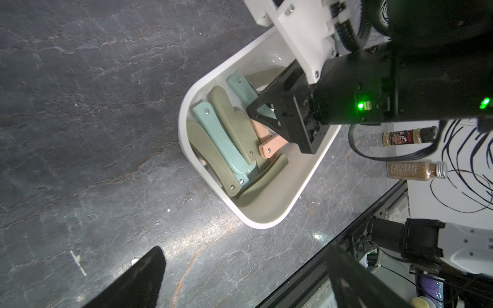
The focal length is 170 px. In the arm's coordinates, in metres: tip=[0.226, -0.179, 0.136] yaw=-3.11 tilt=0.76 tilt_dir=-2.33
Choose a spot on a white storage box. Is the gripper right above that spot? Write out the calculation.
White storage box: pixel (290, 183)
Going straight down, the gripper lands at: (183, 205)
Gap right in the picture ≈ 0.127 m
Gap up in the picture ≈ 0.021 m
Picture right, in the arm's axes = (cos(yaw), sin(yaw)) = (cos(-3.11), sin(-3.11)) = (-1.000, -0.032)
Picture up, in the arm's axes = (-sin(yaw), cos(yaw)) = (0.032, -1.000)
Move = gap right · picture right + gap up · picture up = 0.127 · (-1.000, -0.032) + 0.021 · (0.032, -1.000) = (-0.126, -0.025) m
Goal = tip + move = (0.226, -0.179) + (-0.126, -0.025) = (0.100, -0.204) m
Length of the move = √((-0.126)² + (-0.025)²) = 0.128 m
Lined up (within 0.02 m)? 0.128 ≥ 0.02, so no
